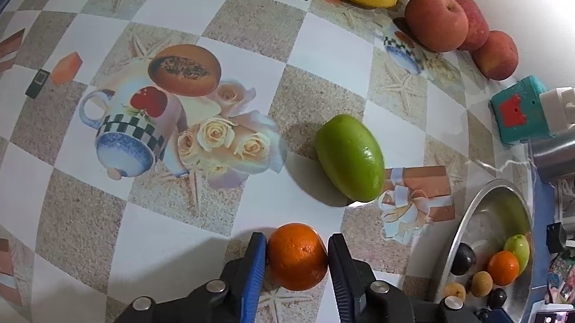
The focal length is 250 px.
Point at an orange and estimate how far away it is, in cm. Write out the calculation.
Pixel: (298, 260)
Opposite edges: (269, 266), (324, 247)
Size in the image = √((324 - 269)² + (266 - 247)²) = 58 px
Physical size ≈ 2.8 cm
Distance = focal length × physical size / size in the image = 250 × 2.8 / 58 = 12.1 cm
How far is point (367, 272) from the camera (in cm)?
9.0
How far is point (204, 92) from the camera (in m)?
0.146
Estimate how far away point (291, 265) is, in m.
0.111
